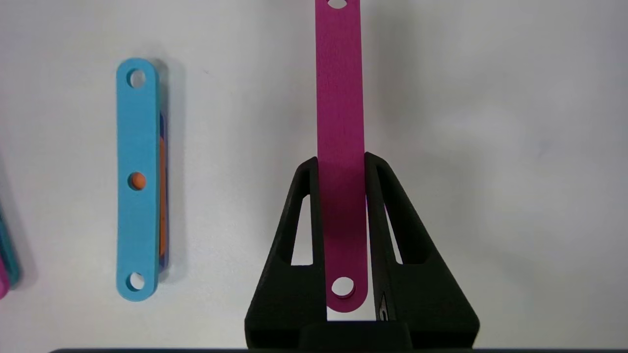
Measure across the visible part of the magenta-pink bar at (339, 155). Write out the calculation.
True span ≈ 1.9 cm
Endpoints: (317, 156), (364, 155)
Span in pixels = √((364 - 317)² + (156 - 155)²) = 47 px
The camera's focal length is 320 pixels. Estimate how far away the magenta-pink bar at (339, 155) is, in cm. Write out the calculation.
Depth = focal length × true span / span in pixels = 320 × 1.9 / 47 = 12.9 cm
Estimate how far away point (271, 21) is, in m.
0.16
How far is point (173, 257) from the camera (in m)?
0.17
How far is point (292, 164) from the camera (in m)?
0.16
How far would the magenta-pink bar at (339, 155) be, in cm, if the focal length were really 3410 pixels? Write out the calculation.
Depth = focal length × true span / span in pixels = 3410 × 1.9 / 47 = 137.9 cm
